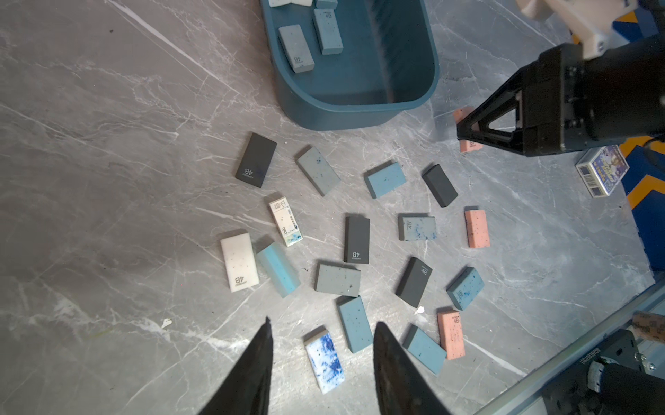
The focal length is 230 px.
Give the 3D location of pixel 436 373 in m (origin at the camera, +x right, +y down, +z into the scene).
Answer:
(0.118, 0.169, 0.246)

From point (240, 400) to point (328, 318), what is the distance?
7.14 inches

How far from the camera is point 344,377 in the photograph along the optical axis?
0.218m

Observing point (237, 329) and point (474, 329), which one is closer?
point (237, 329)

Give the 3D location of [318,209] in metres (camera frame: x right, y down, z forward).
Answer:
(-0.007, 0.005, 0.243)

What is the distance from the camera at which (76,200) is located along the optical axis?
0.185 metres

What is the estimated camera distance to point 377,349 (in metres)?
0.088

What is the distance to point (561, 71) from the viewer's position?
0.496ft

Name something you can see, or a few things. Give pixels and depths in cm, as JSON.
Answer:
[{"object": "loose erasers", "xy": [356, 238], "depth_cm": 24.0}]

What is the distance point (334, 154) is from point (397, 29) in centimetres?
15.4

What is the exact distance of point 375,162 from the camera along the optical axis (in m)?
0.271

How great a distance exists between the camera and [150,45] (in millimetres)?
217

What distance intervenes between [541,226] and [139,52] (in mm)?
528

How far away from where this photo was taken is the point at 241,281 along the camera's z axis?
0.204 m

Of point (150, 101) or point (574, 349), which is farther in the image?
point (574, 349)

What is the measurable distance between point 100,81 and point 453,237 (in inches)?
15.36

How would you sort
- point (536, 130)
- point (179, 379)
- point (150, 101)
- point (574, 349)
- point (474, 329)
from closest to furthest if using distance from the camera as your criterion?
1. point (536, 130)
2. point (179, 379)
3. point (150, 101)
4. point (474, 329)
5. point (574, 349)

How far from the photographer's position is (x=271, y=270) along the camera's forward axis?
0.684 ft
